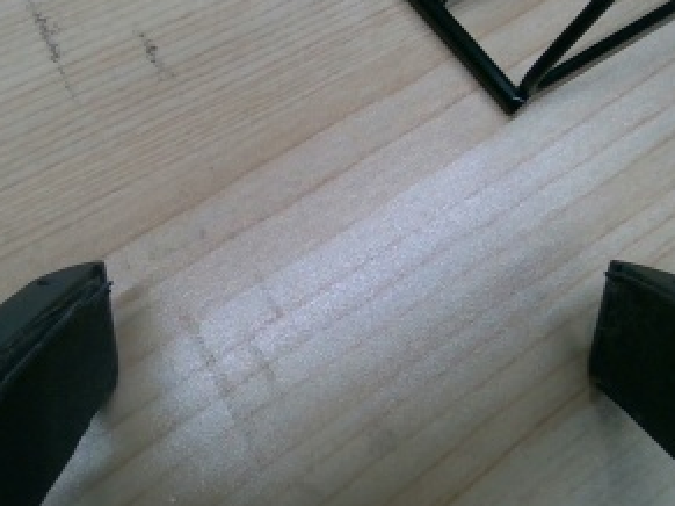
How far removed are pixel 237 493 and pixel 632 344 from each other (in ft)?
0.231

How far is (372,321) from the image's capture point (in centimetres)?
10.0

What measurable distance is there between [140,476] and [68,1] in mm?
113

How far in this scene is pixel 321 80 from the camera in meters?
0.117

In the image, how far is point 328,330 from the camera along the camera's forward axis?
99mm

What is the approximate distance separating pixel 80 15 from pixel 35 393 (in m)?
0.099

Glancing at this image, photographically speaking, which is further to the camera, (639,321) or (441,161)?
(441,161)

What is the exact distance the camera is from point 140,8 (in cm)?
12.0

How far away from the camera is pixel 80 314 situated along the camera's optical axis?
0.234ft

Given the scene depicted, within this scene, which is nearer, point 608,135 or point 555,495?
point 555,495

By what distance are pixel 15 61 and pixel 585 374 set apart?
0.470ft

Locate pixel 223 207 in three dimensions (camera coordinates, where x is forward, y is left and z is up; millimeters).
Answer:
(106, 24, 10)

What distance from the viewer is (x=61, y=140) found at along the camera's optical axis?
10.8 cm

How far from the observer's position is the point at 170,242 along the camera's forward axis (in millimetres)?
102

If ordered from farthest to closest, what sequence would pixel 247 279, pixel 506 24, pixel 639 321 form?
pixel 506 24 → pixel 247 279 → pixel 639 321

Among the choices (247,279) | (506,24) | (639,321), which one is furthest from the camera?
(506,24)

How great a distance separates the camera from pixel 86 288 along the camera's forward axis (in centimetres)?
7.5

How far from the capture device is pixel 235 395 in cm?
9.4

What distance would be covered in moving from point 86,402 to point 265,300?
1.49 inches

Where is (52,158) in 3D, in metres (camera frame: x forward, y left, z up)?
(0.106, 0.063, 0.021)

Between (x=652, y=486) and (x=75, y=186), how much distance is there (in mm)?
127

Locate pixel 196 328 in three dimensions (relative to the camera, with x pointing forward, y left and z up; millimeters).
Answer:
(97, 28, -15)
